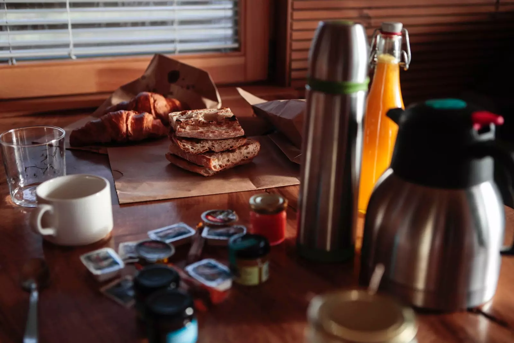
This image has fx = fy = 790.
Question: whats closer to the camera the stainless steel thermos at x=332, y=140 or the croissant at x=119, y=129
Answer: The stainless steel thermos

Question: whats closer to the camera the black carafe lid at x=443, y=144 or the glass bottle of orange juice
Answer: The black carafe lid

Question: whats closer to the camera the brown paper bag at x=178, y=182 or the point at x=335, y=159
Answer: The point at x=335, y=159

